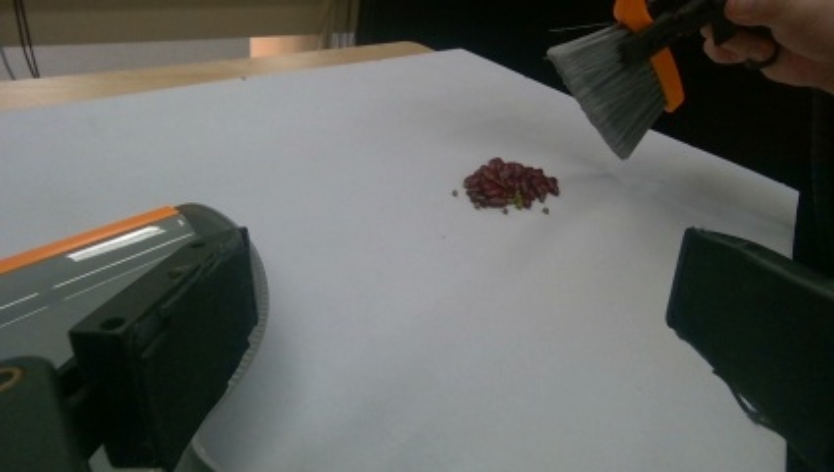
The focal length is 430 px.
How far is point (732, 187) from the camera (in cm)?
46.8
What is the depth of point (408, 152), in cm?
37.8
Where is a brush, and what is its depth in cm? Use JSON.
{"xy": [614, 83], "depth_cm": 35.7}
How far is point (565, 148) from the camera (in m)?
0.46
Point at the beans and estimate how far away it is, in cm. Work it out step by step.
Pixel: (512, 183)
Opposite edges: (465, 179), (559, 192)
Apparent span = sqrt((559 - 465)**2 + (192 - 179)**2) = 95 px
True span ~ 8.5 cm
Distance = focal length * true span / apparent span = 430 * 8.5 / 95 = 38.5 cm
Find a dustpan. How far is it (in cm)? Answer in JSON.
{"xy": [87, 260], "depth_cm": 21.0}
